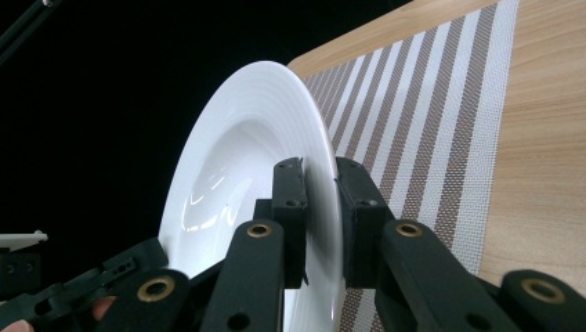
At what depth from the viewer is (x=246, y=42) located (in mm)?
1032

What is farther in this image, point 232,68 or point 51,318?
point 232,68

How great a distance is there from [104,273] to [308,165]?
0.193m

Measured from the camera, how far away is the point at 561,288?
0.174 ft

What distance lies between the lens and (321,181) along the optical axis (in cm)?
9.3

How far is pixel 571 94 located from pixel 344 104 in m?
0.177

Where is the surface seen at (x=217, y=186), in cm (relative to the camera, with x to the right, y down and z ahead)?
(-5.5, 1.5, 22.3)

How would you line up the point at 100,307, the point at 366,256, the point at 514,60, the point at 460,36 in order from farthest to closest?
the point at 460,36
the point at 100,307
the point at 514,60
the point at 366,256

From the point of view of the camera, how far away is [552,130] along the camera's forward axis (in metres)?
0.157

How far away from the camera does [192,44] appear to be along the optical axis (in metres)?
0.951

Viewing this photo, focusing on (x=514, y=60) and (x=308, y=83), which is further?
(x=308, y=83)

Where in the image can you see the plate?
(242, 158)

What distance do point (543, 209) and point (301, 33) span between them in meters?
1.108

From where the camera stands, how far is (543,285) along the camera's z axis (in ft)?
0.178

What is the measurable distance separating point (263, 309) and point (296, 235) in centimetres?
3.0

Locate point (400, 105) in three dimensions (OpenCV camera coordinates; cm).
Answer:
(8.9, -4.9, 24.7)

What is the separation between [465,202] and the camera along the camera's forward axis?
0.554 ft

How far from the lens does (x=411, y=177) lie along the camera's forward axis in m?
0.203
